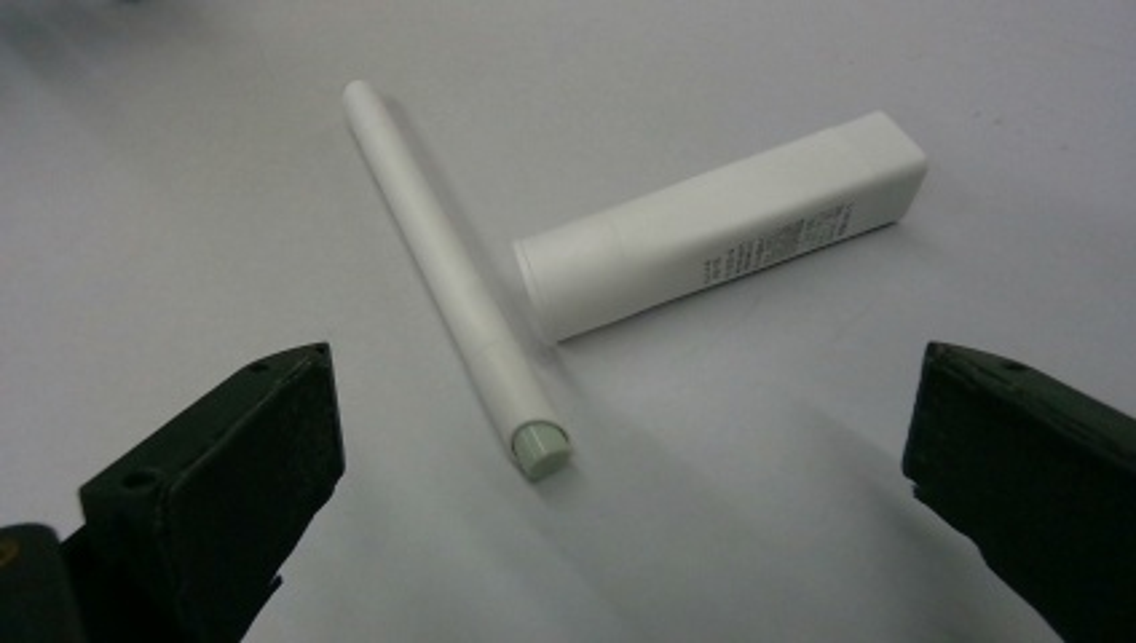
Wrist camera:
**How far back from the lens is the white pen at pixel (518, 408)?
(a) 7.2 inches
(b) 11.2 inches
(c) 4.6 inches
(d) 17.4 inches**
c

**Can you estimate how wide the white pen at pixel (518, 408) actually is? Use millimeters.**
11 millimeters

